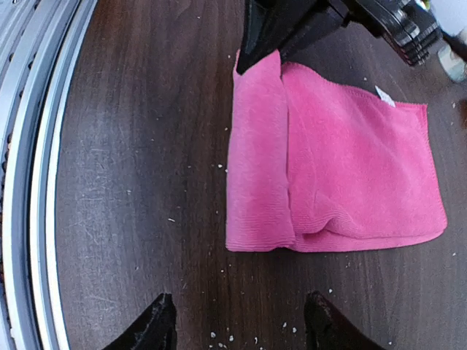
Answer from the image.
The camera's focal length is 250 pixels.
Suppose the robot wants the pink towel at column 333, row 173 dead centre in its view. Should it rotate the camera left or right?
right
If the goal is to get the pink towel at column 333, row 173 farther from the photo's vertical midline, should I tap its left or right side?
left
